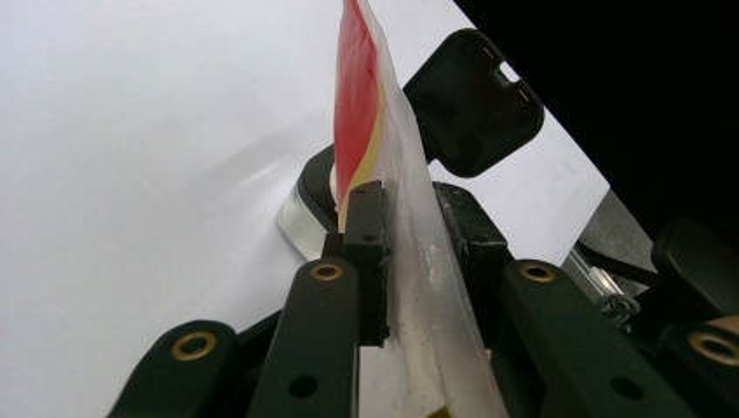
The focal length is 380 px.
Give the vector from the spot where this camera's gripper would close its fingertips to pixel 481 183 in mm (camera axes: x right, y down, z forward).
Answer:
(103, -31, 264)

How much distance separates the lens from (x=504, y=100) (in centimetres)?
20.2

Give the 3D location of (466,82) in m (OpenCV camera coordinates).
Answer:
(0.055, -0.070, 0.209)

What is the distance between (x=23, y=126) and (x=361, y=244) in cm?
27.5

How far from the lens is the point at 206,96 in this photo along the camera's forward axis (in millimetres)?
294

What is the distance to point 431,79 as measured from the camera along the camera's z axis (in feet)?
0.720

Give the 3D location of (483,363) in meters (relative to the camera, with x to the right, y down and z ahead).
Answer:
(0.020, 0.027, 0.065)

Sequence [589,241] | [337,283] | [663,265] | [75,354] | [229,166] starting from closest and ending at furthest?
[337,283] → [75,354] → [229,166] → [663,265] → [589,241]

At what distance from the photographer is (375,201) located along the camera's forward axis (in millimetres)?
99

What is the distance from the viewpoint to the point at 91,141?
9.87 inches

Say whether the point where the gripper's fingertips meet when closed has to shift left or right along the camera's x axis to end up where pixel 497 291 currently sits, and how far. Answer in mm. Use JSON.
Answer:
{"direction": "right", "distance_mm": 17}

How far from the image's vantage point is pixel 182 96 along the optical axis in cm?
28.6

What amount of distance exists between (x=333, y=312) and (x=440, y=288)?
0.022 metres

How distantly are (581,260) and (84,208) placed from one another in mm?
1372

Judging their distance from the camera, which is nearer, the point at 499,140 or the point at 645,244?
the point at 499,140

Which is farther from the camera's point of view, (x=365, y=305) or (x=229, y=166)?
(x=229, y=166)

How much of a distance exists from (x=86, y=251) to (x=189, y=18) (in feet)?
0.662

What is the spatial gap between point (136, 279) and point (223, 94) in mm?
153

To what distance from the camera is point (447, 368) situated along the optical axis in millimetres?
64

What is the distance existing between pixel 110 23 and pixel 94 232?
16.4cm

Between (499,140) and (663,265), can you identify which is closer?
(499,140)

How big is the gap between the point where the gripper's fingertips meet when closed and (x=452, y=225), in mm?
25

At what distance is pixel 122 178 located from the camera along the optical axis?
0.251 metres

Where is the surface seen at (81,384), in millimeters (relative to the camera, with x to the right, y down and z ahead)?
(-160, 98, 209)

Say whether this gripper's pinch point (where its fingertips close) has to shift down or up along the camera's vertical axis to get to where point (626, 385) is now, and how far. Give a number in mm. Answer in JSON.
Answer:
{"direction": "down", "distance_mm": 17}

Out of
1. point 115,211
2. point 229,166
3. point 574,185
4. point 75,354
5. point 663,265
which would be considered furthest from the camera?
point 574,185

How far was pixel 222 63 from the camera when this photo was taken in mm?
308
